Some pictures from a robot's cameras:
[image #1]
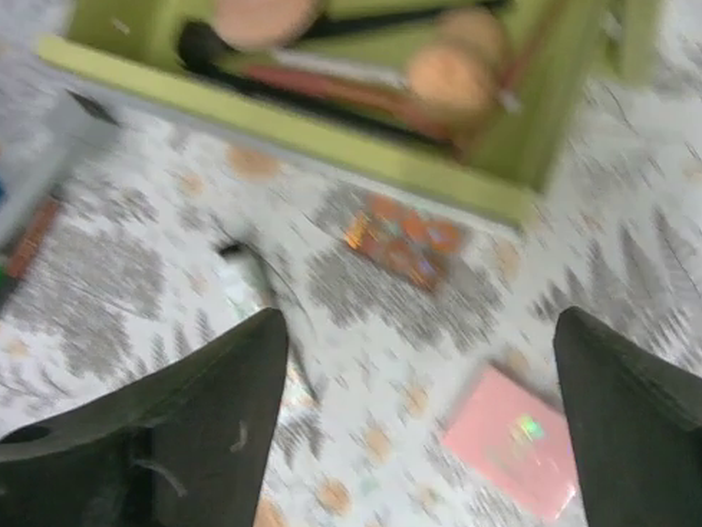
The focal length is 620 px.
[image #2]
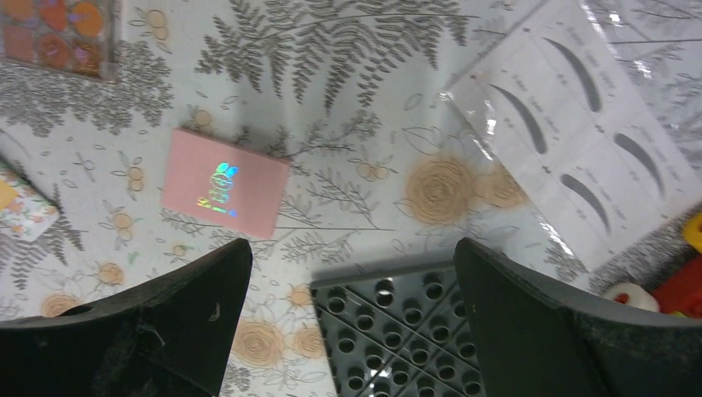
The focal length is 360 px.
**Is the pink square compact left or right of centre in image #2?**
Left.

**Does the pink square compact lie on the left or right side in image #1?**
Right.

